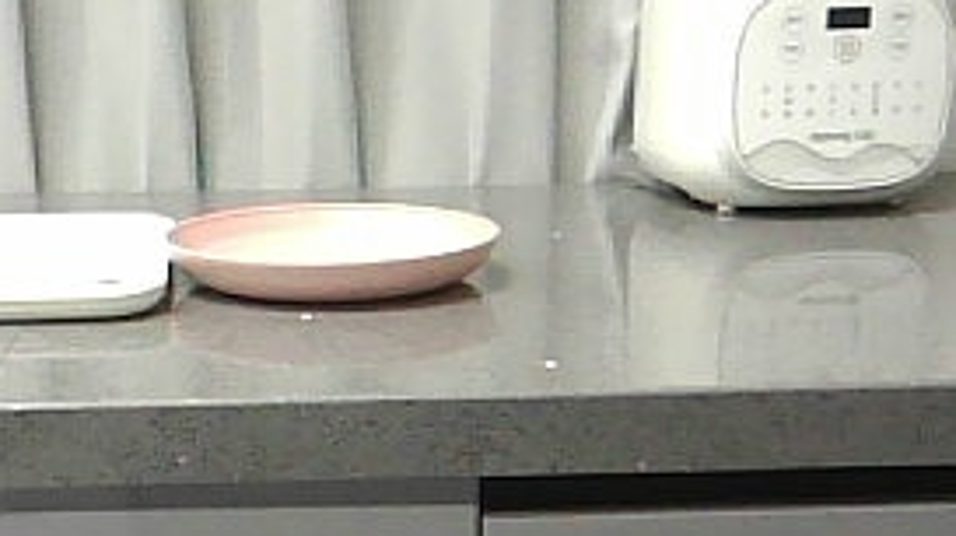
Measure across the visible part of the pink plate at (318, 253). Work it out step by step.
Physical size ≈ 17.7 cm
Edge pixels: (173, 253), (488, 253)
Size in pixels = 488 − 173 = 315 px
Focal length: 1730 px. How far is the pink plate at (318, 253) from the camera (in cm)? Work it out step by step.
Distance from the camera = focal length × physical size ÷ size in pixels = 1730 × 17.7 ÷ 315 = 97.2 cm
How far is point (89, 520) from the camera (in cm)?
80.2
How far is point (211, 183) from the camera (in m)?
1.39
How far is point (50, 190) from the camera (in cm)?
138.2
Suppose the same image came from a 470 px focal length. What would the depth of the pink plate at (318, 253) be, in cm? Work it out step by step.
Distance from the camera = focal length × physical size ÷ size in pixels = 470 × 17.7 ÷ 315 = 26.4 cm
